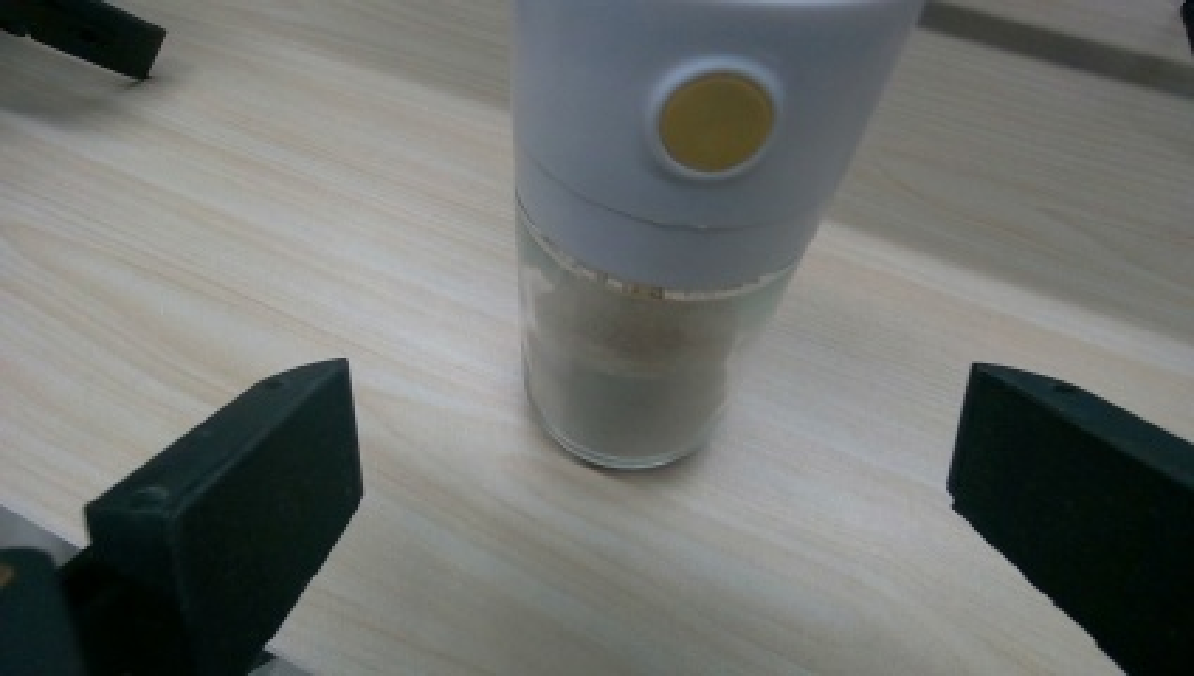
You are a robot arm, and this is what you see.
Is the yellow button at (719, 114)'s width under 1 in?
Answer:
Yes
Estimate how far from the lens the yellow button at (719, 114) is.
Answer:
7.6 cm
